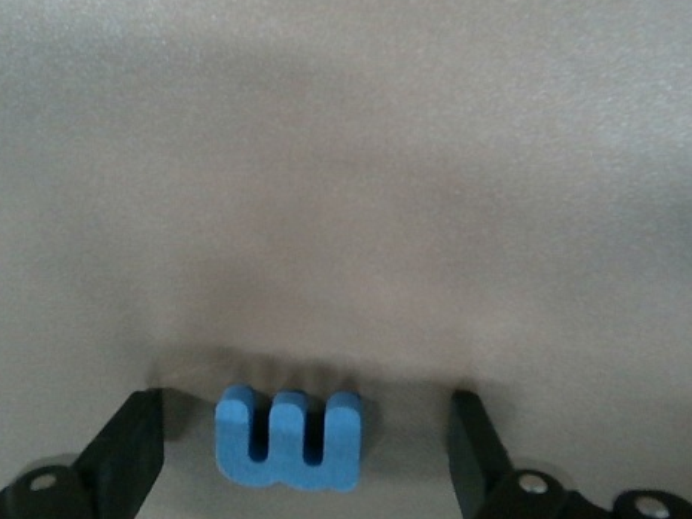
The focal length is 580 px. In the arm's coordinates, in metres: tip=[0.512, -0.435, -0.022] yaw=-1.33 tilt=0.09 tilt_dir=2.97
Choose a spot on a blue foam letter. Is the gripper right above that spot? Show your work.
Blue foam letter: at (289, 439)
Where the gripper would land: (304, 433)
Offset right in the picture ~ -0.001 m
Offset up in the picture ~ 0.011 m
Picture right, in the arm's axes = (cos(yaw), sin(yaw)) = (cos(-1.33), sin(-1.33)) = (0.238, -0.971)
Picture up, in the arm's axes = (-sin(yaw), cos(yaw)) = (0.971, 0.238)
Move = offset right * picture right + offset up * picture up = -0.001 * (0.238, -0.971) + 0.011 * (0.971, 0.238) = (0.010, 0.004) m
New position = tip + move = (0.512, -0.435) + (0.010, 0.004) = (0.522, -0.431) m
Distance to move = sqrt(0.010**2 + 0.004**2) = 0.011 m
Lined up (within 0.02 m)? 0.011 < 0.02, so yes
